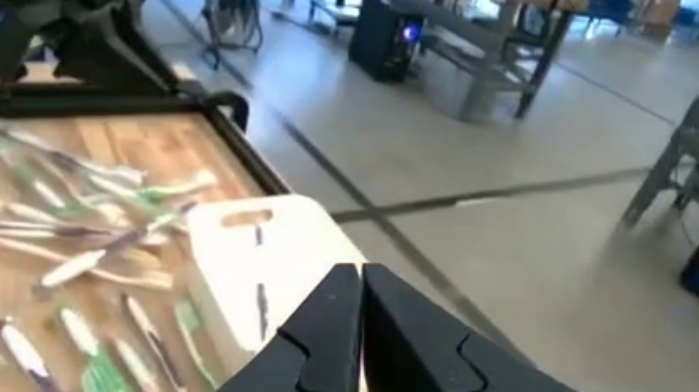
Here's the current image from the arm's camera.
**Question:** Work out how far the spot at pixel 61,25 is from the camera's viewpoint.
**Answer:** 35.5 cm.

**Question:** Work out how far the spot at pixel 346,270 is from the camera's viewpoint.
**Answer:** 10.3 cm.

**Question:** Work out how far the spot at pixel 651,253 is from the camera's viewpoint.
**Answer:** 259.5 cm.

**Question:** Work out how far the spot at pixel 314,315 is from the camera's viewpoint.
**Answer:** 8.1 cm.

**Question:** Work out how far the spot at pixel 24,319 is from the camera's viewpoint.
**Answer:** 43.2 cm.

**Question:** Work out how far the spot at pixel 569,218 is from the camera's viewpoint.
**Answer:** 269.6 cm.

